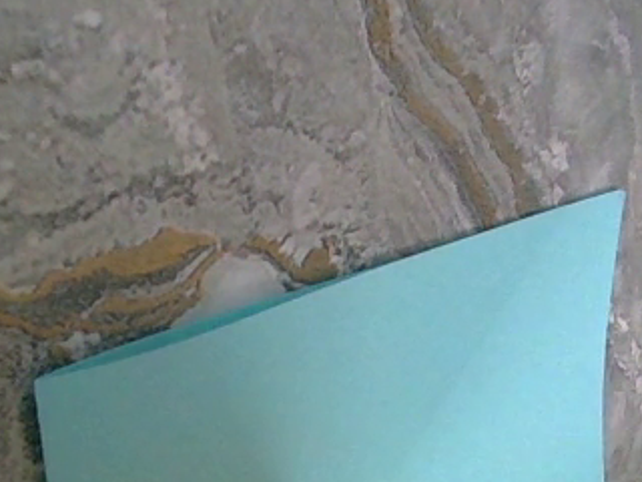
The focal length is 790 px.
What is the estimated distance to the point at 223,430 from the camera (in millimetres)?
79

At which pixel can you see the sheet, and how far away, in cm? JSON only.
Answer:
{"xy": [382, 424], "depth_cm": 9.7}

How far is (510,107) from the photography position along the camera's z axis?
102mm

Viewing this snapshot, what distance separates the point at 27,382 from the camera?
0.207ft

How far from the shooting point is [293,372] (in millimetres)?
84

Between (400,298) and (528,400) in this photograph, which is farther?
(528,400)

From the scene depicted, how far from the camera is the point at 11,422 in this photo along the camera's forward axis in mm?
63

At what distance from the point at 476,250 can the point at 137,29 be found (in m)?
0.055

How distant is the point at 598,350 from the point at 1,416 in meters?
0.102

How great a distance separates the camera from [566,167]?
4.52 inches

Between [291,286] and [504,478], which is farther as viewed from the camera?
[504,478]

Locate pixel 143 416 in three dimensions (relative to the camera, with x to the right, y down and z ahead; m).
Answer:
(-0.017, 0.016, 0.072)

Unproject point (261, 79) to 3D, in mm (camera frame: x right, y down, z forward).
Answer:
(-6, -15, 74)

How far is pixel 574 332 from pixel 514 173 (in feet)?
0.113

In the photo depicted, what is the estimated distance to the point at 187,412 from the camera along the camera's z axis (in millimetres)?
75

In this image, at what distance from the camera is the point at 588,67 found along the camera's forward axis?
11.3cm

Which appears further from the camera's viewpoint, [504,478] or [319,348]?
[504,478]
